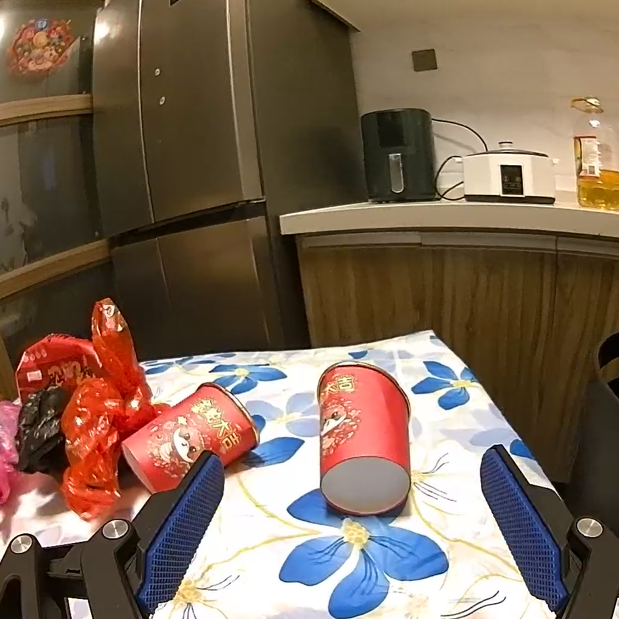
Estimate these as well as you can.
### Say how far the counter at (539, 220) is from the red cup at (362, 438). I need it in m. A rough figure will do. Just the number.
0.63

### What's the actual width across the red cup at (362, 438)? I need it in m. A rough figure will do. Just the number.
0.05

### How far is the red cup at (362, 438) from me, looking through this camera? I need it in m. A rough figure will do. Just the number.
0.20

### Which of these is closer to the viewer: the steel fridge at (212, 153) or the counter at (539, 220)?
counter

